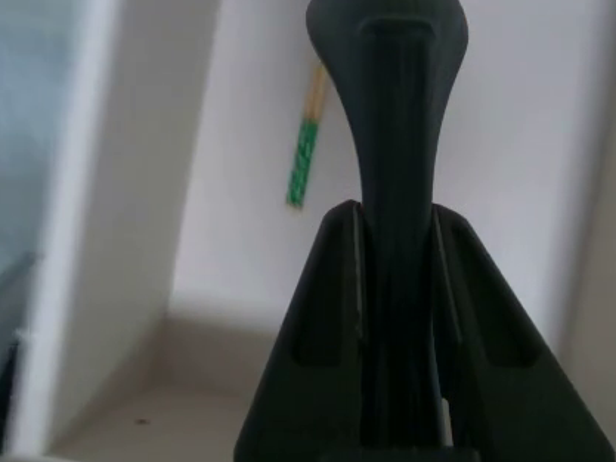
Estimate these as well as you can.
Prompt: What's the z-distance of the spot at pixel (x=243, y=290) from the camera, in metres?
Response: 0.394 m

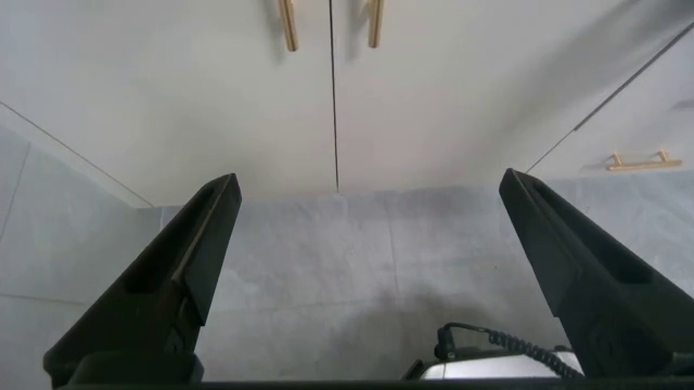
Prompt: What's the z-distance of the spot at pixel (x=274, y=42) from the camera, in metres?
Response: 0.335 m

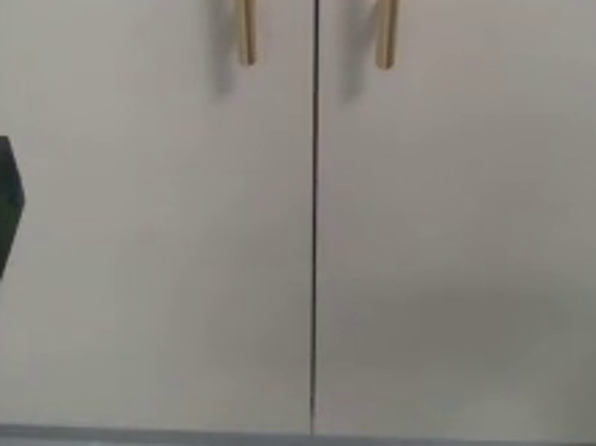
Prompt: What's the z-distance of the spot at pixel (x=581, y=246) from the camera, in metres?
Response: 0.625 m

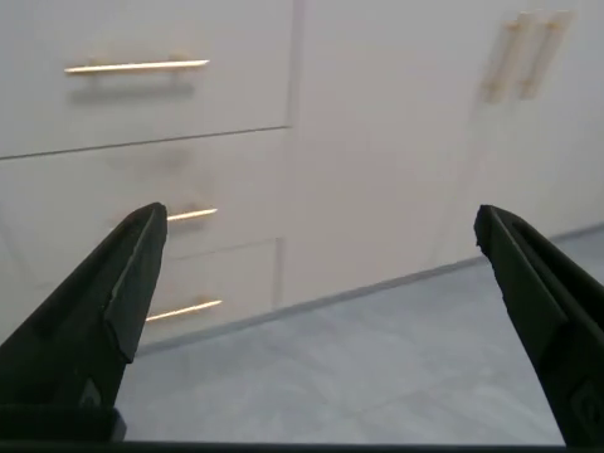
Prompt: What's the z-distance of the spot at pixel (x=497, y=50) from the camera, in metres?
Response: 0.655 m

